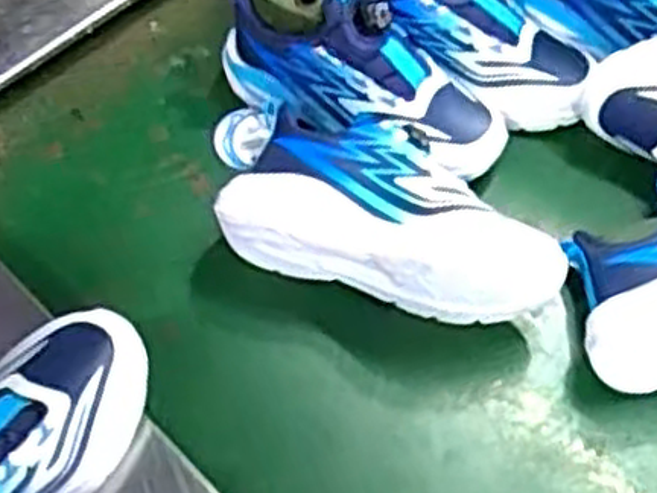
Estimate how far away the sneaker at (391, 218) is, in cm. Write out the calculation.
Opposite edges: (230, 178), (566, 280)
Physical size parallel to the image plane ~ 24.3 cm
Apparent size = sqrt((566 - 230)**2 + (280 - 178)**2) = 351 px
Focal length ~ 1030 px
Depth = focal length * physical size / apparent size = 1030 * 24.3 / 351 = 71.3 cm
